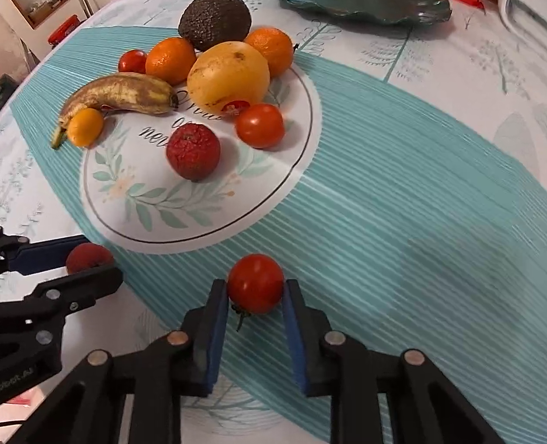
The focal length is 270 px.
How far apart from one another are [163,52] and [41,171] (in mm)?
177

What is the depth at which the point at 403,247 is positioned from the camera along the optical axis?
0.443ft

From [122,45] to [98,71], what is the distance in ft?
0.18

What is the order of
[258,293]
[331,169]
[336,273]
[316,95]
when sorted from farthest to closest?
1. [316,95]
2. [331,169]
3. [336,273]
4. [258,293]

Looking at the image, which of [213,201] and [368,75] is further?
[368,75]

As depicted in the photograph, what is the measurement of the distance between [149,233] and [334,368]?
0.438 ft

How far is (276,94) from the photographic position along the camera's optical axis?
0.598ft

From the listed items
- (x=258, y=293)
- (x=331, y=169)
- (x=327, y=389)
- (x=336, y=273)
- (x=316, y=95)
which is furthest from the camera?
(x=316, y=95)

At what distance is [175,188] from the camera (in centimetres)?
16.4

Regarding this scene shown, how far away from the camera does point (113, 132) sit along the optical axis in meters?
0.19

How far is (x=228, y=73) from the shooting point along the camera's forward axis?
13.7 centimetres

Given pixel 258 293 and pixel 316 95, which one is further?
pixel 316 95

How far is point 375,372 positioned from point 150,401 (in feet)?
0.21

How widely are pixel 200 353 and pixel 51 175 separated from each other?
24.0 cm

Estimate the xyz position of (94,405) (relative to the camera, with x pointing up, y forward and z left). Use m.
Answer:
(-0.046, 0.043, 0.043)

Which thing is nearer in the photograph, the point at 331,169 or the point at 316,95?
the point at 331,169

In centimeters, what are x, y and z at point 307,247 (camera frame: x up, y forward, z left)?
(-1.4, 14.2, -1.9)

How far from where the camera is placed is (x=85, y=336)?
135 mm

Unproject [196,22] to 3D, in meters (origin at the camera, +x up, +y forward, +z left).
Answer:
(0.167, 0.170, 0.061)

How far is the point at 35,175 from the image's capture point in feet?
0.64

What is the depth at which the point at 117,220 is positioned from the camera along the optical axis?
0.530 feet

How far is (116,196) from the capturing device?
0.552ft

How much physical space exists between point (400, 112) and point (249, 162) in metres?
0.12
